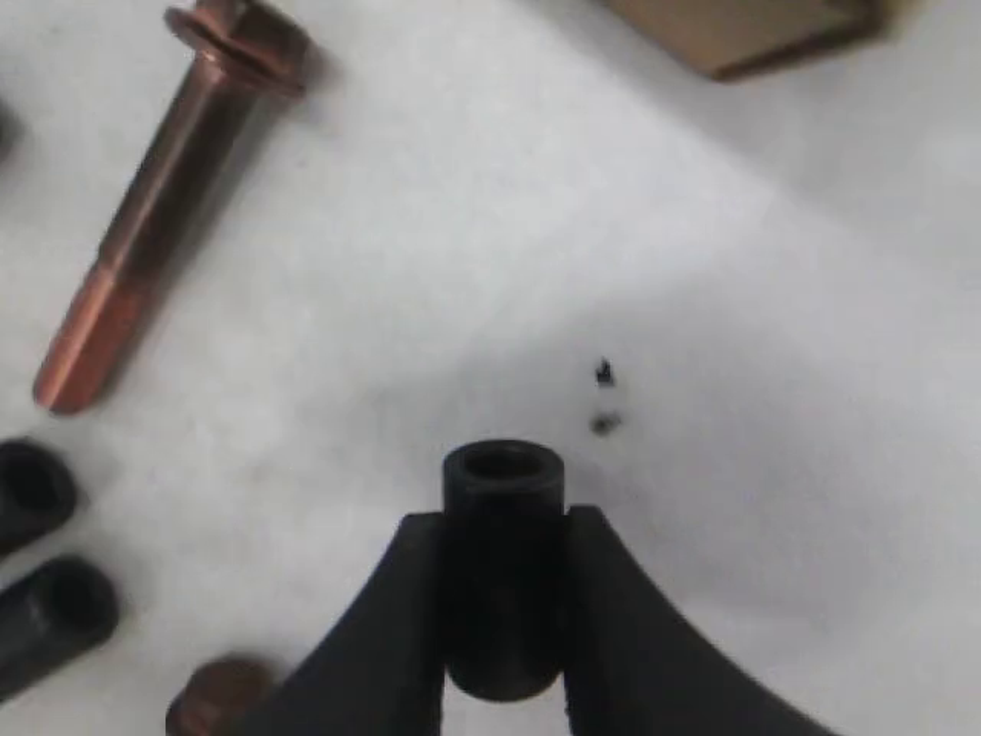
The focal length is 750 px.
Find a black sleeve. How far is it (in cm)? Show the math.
Location: (505, 591)
Edges: (494, 701), (506, 441)
Span in pixels = √((506 − 494)² + (701 − 441)²) = 260 px
Real span ≈ 3.6 cm
Depth = focal length × real span / span in pixels = 750 × 3.6 / 260 = 10.4 cm
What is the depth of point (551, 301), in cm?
12.3
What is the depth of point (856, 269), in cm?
12.3
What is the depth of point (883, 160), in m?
0.118
